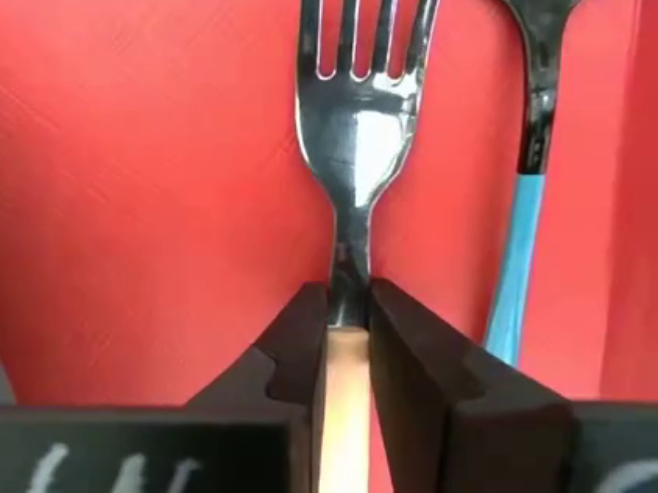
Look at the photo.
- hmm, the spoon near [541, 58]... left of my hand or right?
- right
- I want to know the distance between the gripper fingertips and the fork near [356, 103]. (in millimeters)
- 42 mm
